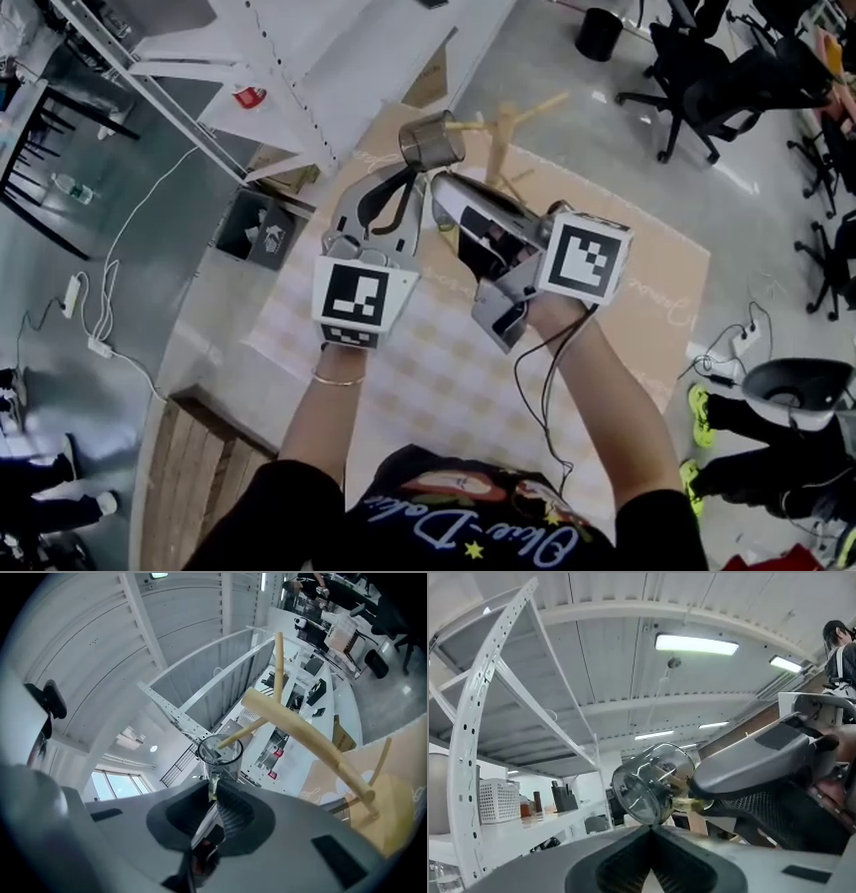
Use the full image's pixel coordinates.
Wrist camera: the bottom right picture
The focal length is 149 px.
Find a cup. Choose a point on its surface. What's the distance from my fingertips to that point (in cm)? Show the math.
Where the fingertips would meet: pixel (657, 821), depth ≈ 11.0 cm
Cup: pixel (650, 785), depth ≈ 9.4 cm
Forward = object depth - fingertip depth = 9.4 - 11.0 = -1.6 cm
Right of the fingertips ≈ -0.6 cm
Down from the fingertips ≈ -3.2 cm
Straight-line distance = sqrt(forward^2 + right^2 + down^2) = sqrt((-1.6)^2 + (-0.6)^2 + (-3.2)^2) = 3.6 cm
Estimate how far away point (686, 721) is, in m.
4.623
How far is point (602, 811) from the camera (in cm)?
453.9
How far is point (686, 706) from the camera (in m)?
3.779
